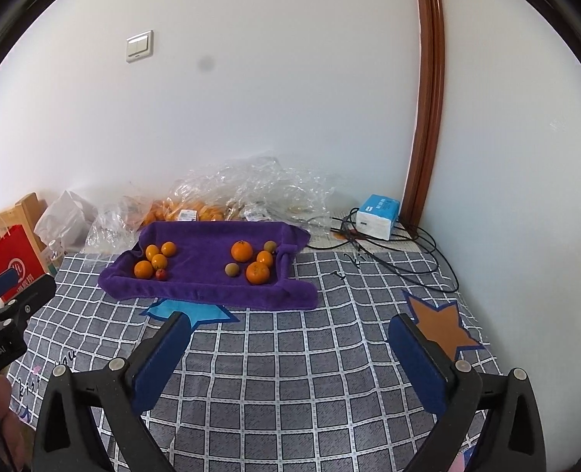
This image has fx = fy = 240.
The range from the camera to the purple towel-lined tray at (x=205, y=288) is 35.3 cm.
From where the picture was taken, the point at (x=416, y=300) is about 37.7 cm away.
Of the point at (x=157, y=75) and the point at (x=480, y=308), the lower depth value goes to the point at (x=480, y=308).
